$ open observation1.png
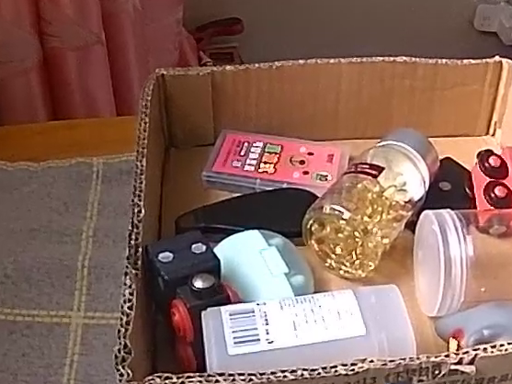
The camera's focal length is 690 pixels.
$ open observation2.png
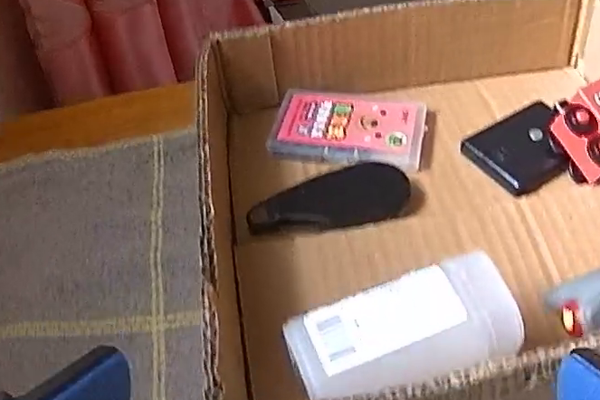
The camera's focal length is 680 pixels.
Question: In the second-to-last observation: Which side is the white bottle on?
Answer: Right

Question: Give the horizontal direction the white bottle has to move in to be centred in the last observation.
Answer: Left

